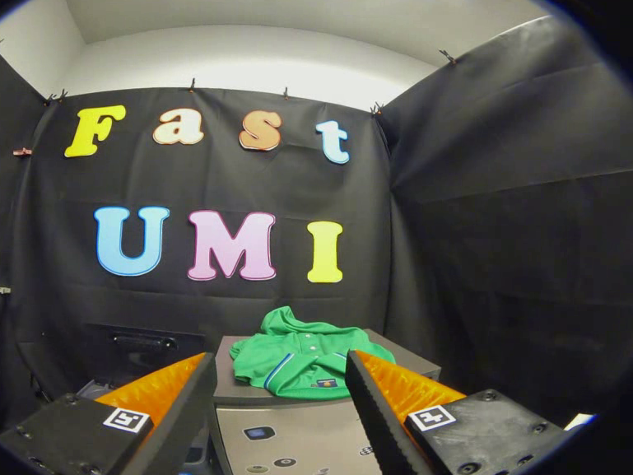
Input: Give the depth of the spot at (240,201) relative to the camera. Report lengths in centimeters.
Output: 110.7
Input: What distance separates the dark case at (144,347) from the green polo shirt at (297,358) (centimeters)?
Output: 42.2
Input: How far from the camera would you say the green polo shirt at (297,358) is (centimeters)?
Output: 39.7
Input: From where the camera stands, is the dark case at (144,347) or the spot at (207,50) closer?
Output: dark case at (144,347)
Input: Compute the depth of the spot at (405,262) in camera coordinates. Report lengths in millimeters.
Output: 1144
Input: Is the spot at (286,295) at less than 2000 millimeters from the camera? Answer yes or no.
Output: yes
